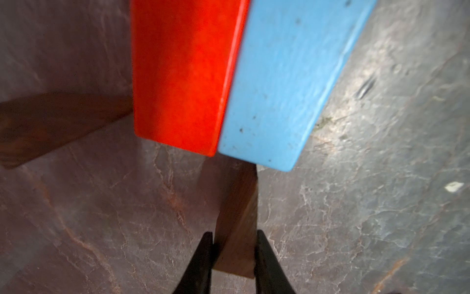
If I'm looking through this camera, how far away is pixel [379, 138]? About 8.1 cm.
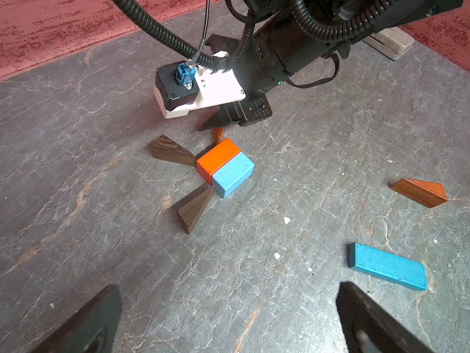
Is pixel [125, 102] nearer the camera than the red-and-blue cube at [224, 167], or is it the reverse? The red-and-blue cube at [224, 167].
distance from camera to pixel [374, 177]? About 36.4 cm.
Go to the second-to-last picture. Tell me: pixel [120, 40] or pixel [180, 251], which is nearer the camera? Pixel [120, 40].
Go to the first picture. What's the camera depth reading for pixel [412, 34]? About 6.2 cm.
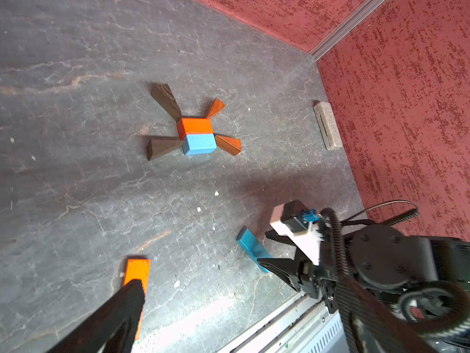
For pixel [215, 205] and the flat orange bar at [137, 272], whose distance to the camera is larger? Pixel [215, 205].
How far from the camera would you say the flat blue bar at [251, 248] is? About 39.0 cm.
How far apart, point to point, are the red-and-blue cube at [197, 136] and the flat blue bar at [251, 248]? About 22.7 cm.
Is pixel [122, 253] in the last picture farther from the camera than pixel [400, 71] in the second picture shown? Nope.
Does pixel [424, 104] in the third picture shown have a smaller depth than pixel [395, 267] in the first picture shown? Nope.
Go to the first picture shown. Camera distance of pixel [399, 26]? About 6.1 cm.
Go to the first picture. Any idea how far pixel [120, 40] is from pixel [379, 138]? About 12.7 cm.
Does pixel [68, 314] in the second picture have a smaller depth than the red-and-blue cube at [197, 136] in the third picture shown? Yep.
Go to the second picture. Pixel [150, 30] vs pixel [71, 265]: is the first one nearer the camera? Yep.
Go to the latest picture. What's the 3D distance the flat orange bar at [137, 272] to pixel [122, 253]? About 3.5 cm.
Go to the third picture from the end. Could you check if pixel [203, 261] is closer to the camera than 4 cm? Nope.
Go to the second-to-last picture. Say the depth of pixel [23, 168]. About 30.0 cm.
